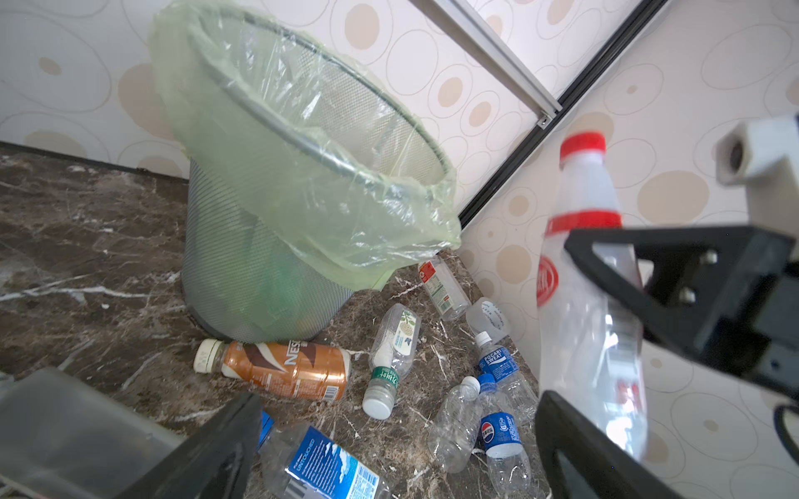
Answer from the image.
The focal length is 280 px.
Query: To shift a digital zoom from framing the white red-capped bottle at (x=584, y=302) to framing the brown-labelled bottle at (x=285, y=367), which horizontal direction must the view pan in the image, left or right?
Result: Left.
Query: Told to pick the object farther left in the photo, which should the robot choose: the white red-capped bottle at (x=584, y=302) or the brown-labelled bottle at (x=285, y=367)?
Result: The brown-labelled bottle.
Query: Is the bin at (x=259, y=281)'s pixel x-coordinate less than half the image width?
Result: Yes.
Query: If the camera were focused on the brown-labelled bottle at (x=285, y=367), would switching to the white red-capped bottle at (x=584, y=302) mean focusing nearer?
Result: Yes.
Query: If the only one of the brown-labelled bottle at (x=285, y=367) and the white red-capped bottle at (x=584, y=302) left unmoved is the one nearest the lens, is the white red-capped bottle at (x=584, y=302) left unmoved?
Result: Yes.
